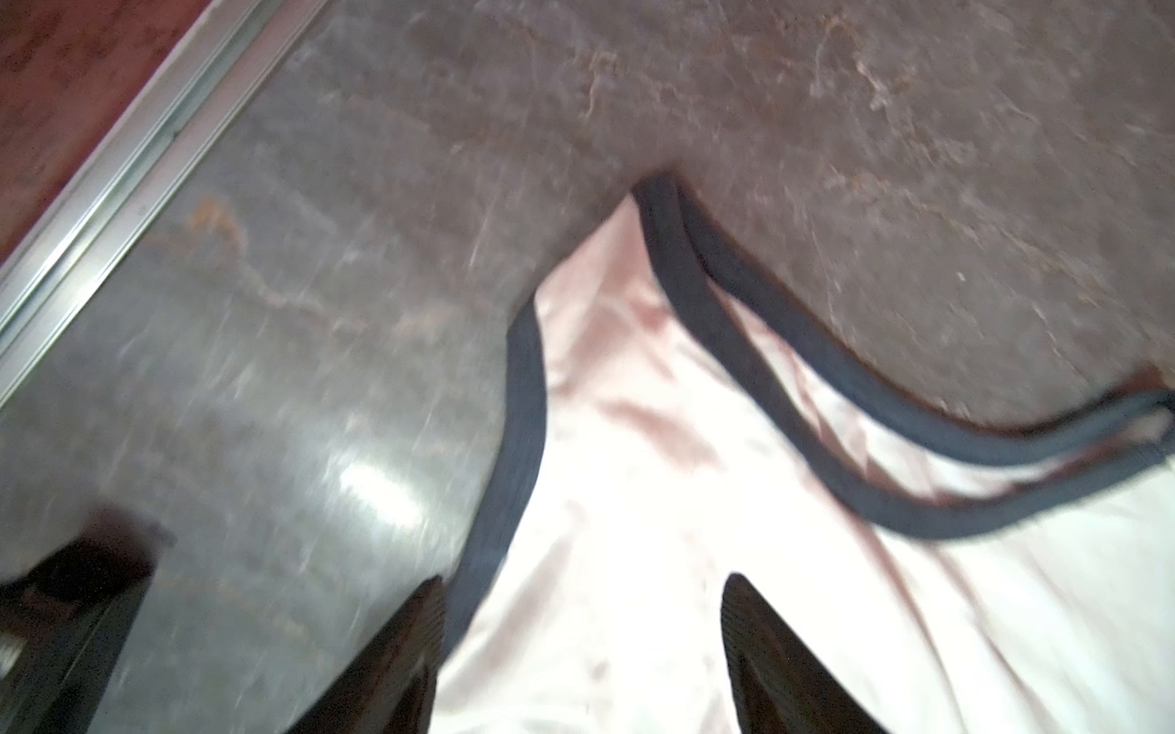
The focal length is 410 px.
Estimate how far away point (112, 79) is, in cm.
14.5
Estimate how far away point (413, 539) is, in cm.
16.9
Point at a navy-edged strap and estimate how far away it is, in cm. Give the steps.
Pixel: (524, 432)
Edge pixels: (468, 629), (540, 332)
Size in pixels = sqrt((540 - 468)**2 + (629 - 332)**2) = 306 px
Real size ~ 12.3 cm
Distance from the camera = focal length * real size / size in pixels = 410 * 12.3 / 306 = 16.5 cm
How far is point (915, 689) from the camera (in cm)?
20.3
